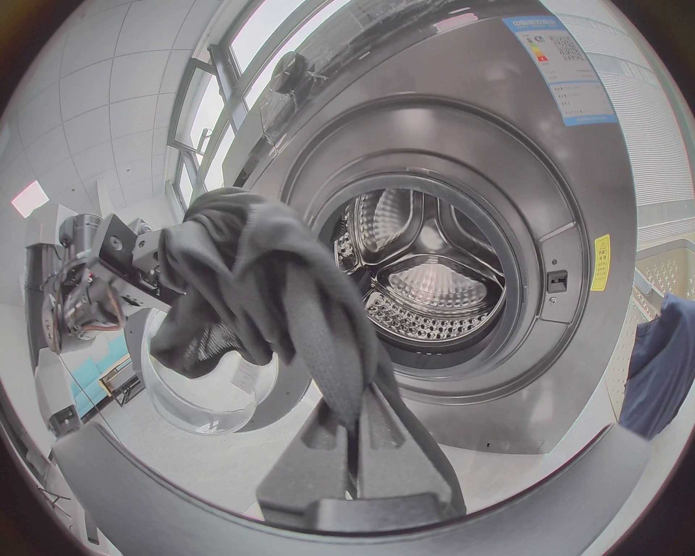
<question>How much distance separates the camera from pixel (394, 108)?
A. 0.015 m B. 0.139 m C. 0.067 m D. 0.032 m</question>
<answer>B.</answer>
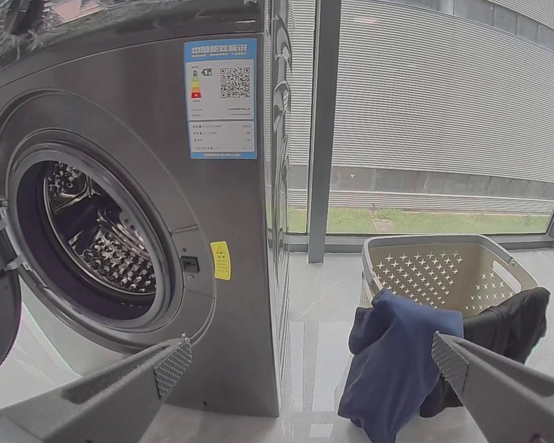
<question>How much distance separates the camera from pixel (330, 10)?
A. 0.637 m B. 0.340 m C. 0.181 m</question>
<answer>A.</answer>
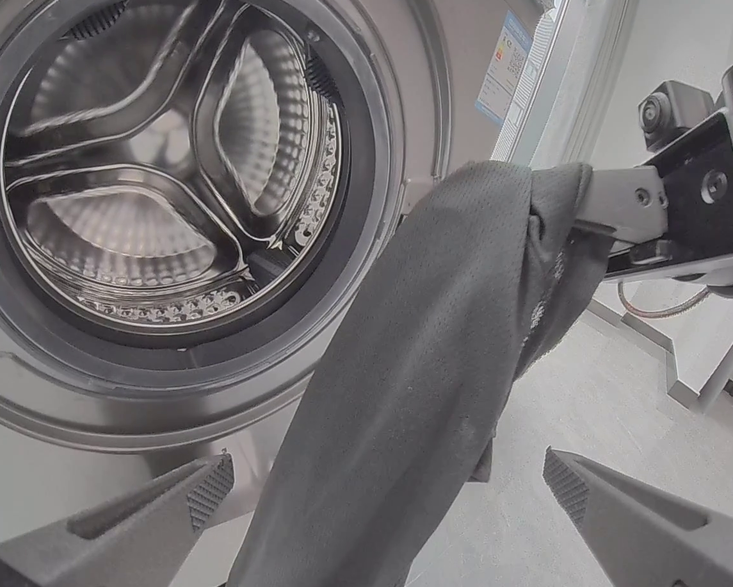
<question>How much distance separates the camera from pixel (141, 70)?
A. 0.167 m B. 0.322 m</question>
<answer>B.</answer>
